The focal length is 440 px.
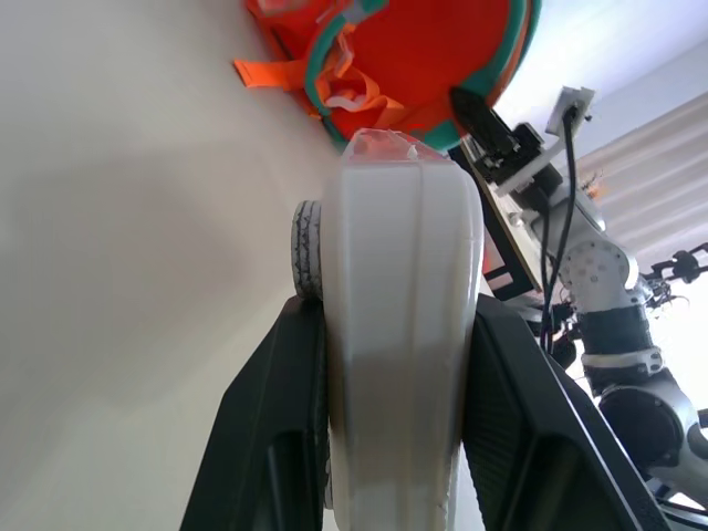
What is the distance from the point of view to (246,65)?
1.112 feet

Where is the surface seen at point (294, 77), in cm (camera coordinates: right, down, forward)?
(-5.3, -17.0, 38.8)

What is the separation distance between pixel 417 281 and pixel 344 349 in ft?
0.052

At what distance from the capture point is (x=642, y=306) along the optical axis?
391mm

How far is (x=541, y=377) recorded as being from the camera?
6.1 centimetres

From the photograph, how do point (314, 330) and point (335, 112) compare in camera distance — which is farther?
point (335, 112)

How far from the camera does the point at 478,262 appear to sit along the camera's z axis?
6.7 cm

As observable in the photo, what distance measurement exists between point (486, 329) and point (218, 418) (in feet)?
0.142

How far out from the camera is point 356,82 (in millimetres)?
399

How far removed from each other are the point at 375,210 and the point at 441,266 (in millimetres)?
13

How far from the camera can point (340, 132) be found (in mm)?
424

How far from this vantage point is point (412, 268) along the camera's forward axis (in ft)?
0.218

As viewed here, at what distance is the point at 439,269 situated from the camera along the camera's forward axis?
0.067 meters

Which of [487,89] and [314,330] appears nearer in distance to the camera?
[314,330]

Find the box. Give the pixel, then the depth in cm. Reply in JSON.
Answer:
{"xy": [398, 278], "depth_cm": 6.7}

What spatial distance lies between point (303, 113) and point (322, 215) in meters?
0.357

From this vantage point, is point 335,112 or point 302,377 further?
point 335,112

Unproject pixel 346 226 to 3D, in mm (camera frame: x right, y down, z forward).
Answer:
(-1, -6, 66)
